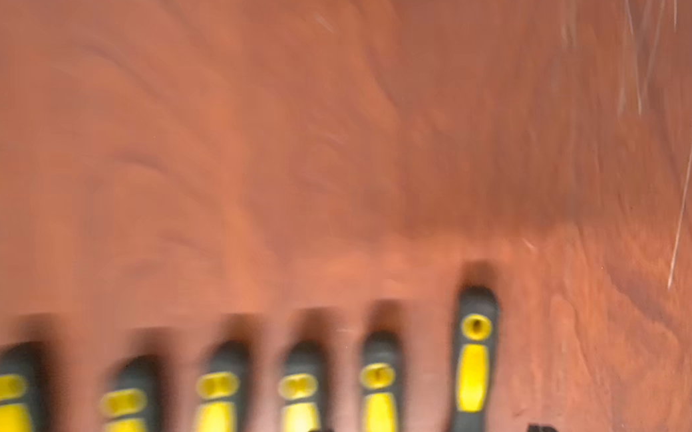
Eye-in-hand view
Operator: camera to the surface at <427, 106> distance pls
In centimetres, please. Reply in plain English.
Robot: From where the picture was taken, the surface at <427, 106> is about 15.9 cm away.
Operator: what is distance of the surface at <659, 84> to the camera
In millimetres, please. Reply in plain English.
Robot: The surface at <659, 84> sits 142 mm from the camera.
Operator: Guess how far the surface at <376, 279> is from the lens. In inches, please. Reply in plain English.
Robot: The surface at <376, 279> has a depth from the camera of 6.6 in.
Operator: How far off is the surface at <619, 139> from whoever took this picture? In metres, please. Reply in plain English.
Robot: The surface at <619, 139> is at a depth of 0.146 m.
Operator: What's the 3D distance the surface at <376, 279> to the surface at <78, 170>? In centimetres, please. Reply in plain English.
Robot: Between the surface at <376, 279> and the surface at <78, 170>, the distance is 11.4 cm.
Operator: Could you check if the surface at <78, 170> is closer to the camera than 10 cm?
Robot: no
